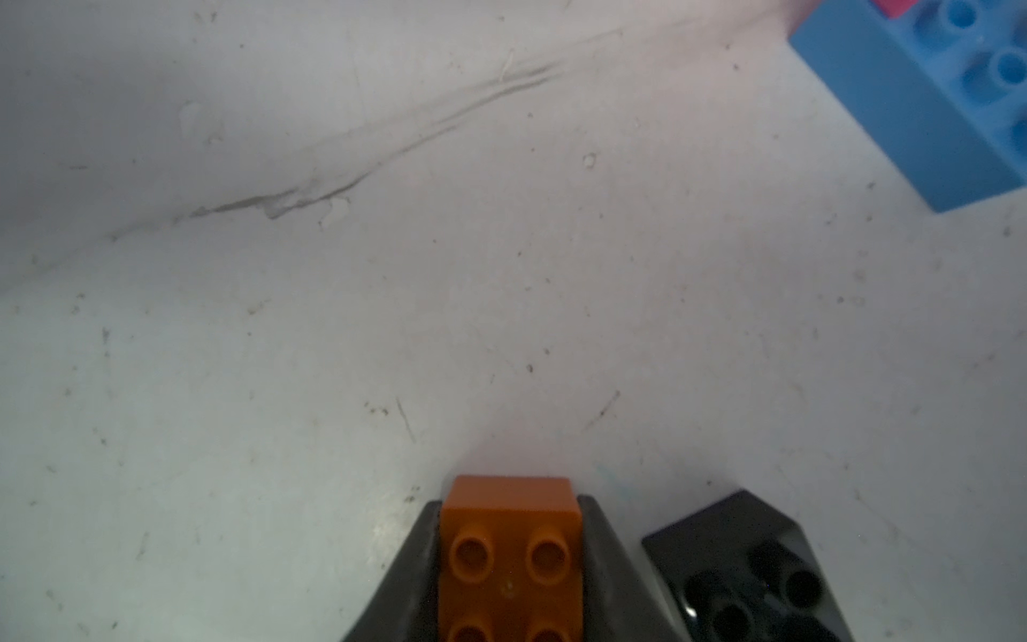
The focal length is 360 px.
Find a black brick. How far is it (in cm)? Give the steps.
Position in the image: (739, 568)
Edge pixels: (681, 618), (815, 557)
Size in the image = sqrt((815 - 681)**2 + (618 - 557)**2) = 147 px
Real size ~ 3.3 cm
Distance = focal length * real size / size in the image = 360 * 3.3 / 147 = 8.1 cm
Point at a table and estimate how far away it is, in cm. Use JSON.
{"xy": [389, 306], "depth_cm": 10.6}
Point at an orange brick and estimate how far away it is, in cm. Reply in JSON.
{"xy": [509, 560], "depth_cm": 8.0}
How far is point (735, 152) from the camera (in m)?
0.105
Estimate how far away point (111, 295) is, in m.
0.109
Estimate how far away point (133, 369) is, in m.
0.107
